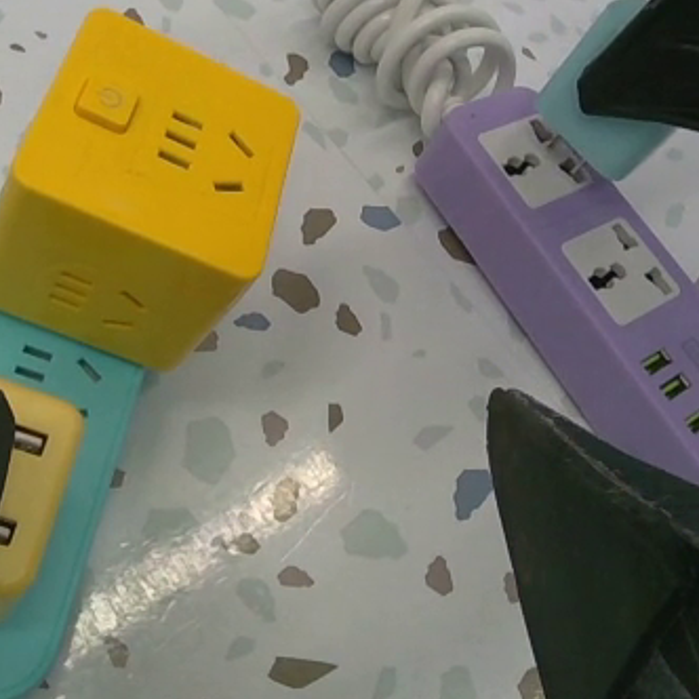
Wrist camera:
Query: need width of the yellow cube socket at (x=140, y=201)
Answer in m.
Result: Something like 0.06 meters.
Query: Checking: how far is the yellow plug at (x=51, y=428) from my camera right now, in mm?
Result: 163 millimeters.
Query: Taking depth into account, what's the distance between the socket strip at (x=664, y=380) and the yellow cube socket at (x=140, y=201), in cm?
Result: My estimate is 18 centimeters.
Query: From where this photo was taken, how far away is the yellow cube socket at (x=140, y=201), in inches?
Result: Approximately 7 inches.
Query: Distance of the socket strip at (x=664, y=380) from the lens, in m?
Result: Depth: 0.26 meters.
